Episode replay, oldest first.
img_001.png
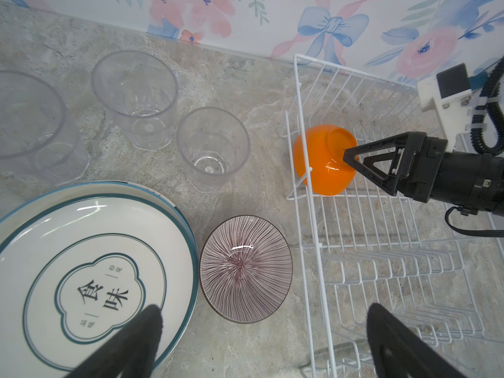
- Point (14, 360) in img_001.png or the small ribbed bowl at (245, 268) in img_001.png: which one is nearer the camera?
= point (14, 360) in img_001.png
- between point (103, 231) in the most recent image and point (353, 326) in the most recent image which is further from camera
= point (353, 326) in the most recent image
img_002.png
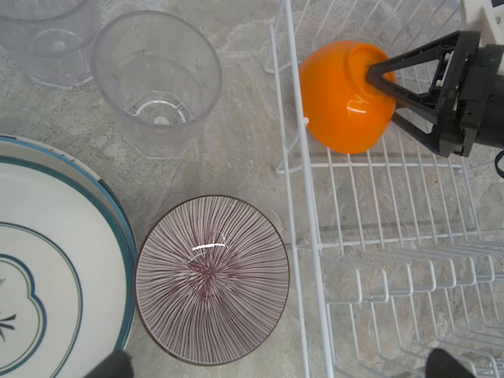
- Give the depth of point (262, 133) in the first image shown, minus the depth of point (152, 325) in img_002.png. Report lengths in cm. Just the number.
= 16.8
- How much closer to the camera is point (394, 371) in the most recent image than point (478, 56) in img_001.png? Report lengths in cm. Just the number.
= 20.4
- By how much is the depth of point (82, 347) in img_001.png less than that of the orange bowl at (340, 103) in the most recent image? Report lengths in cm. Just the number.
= 7.4
